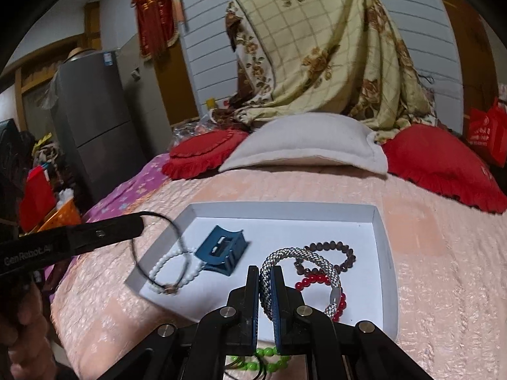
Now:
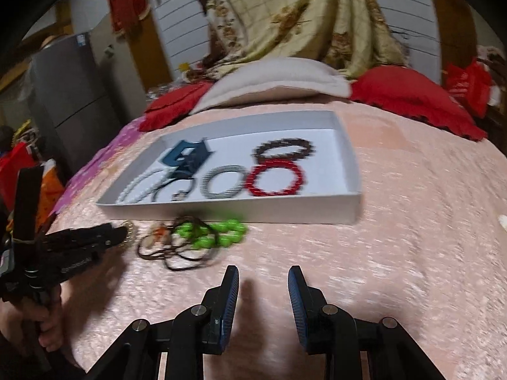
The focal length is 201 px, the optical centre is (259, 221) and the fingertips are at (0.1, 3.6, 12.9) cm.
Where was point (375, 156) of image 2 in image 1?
[411, 266]
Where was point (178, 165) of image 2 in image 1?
[214, 261]
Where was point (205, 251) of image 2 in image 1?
[251, 374]
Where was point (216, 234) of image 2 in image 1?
[264, 364]
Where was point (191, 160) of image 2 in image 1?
[228, 255]
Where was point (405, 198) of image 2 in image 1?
[431, 322]
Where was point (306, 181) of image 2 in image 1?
[348, 306]
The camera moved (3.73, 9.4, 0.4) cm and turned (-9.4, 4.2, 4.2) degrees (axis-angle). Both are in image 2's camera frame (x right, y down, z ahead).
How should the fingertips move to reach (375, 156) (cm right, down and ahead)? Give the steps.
In image 1: (411, 266)
Lens distortion: too large to triangulate
Depth by eye ≈ 21.5 cm
Right of the camera ≈ 14.8 cm
Down from the camera ≈ -8.3 cm
Offset = (right, down, depth) - fingertips = (14.8, -8.3, 21.5) - (0.1, 3.6, 12.9) = (14.7, -11.9, 8.6) cm
Between the fingers? no
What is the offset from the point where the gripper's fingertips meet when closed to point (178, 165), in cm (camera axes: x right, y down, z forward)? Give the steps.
In image 1: (214, 261)
Lens distortion: too large to triangulate
Depth by eye ≈ 24.7 cm
Right of the camera ≈ -10.9 cm
Down from the camera ≈ -7.6 cm
Offset = (right, down, depth) - fingertips = (-10.9, -7.6, 24.7) - (0.1, 3.6, 12.9) = (-11.0, -11.2, 11.8) cm
Between the fingers? no
